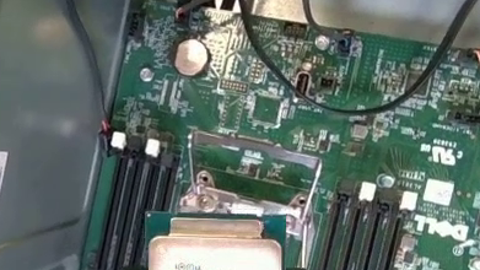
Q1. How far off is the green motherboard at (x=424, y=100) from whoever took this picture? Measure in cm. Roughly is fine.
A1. 26 cm

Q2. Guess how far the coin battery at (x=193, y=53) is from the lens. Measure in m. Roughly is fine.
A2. 0.28 m

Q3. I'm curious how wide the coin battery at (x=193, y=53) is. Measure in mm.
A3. 21 mm

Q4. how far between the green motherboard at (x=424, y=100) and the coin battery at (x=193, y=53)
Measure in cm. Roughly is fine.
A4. 13 cm

